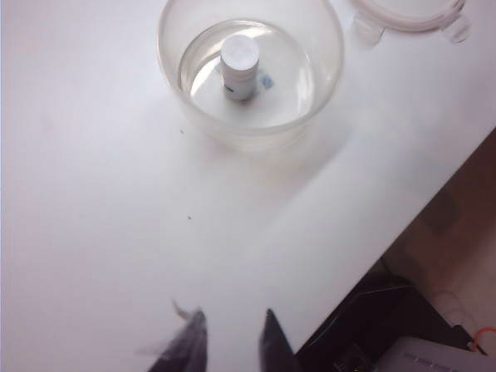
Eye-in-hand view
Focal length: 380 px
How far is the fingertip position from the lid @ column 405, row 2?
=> 431 mm
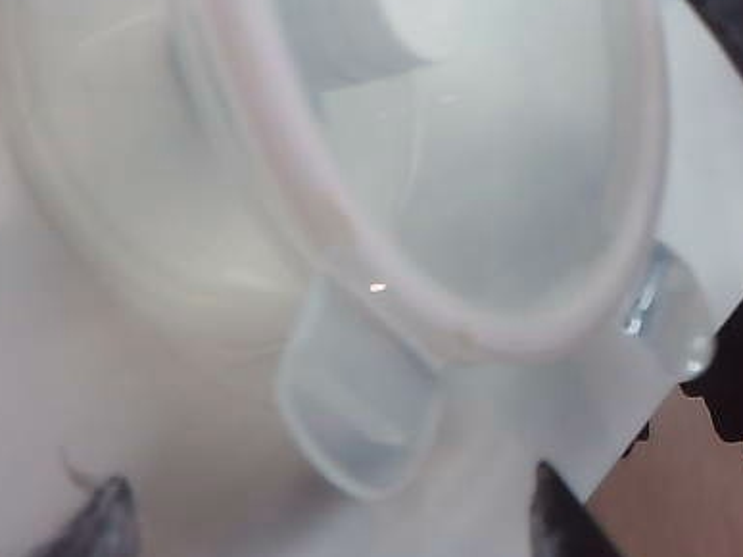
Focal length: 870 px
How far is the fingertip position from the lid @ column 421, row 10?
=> 110 mm
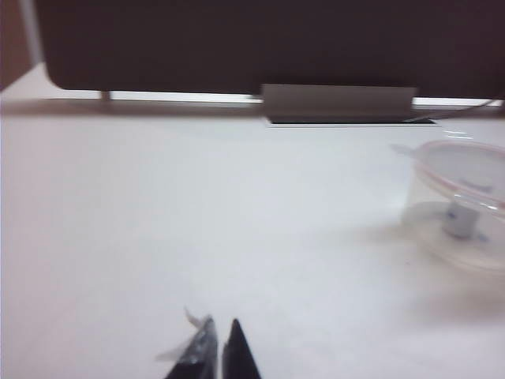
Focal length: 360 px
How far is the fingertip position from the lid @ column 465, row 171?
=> 432 mm
